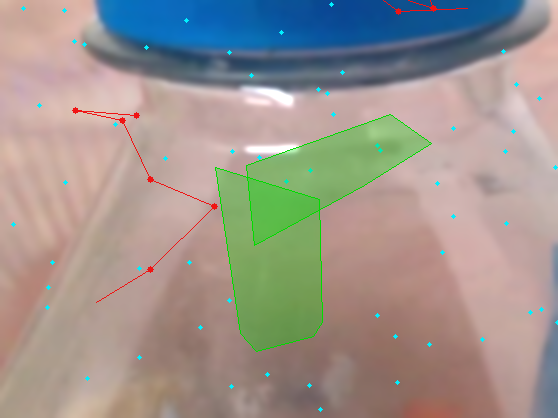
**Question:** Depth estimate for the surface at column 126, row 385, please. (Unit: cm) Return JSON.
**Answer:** {"result_cm": 6.5}

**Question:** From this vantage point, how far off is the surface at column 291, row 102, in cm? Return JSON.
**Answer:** {"result_cm": 7.1}

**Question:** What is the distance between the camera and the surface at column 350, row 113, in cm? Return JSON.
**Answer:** {"result_cm": 7.1}

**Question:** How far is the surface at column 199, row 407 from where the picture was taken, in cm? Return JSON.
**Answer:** {"result_cm": 6.1}

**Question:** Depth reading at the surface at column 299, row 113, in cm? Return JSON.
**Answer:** {"result_cm": 7.1}

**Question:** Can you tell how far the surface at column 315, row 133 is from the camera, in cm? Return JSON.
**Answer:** {"result_cm": 7.2}

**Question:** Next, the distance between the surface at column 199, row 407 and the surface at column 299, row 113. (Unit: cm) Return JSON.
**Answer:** {"result_cm": 2.9}

